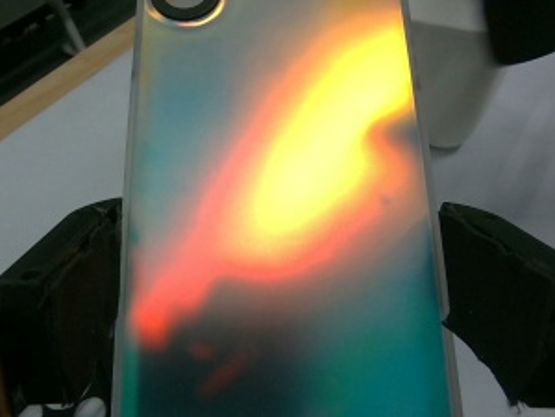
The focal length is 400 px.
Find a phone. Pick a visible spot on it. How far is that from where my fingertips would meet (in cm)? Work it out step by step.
Where the fingertips would meet: at (276, 238), depth ≈ 11.4 cm
Phone: at (282, 336), depth ≈ 7.8 cm
Forward = object depth − fingertip depth = 7.8 − 11.4 = -3.6 cm
Right of the fingertips ≈ -0.2 cm
Down from the fingertips ≈ 1.7 cm
Straight-line distance = √(forward² + right² + down²) = √((-3.6)² + (-0.2)² + 1.7²) = 4.0 cm
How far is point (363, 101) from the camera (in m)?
0.086
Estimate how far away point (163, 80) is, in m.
0.087
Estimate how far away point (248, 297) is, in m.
0.079
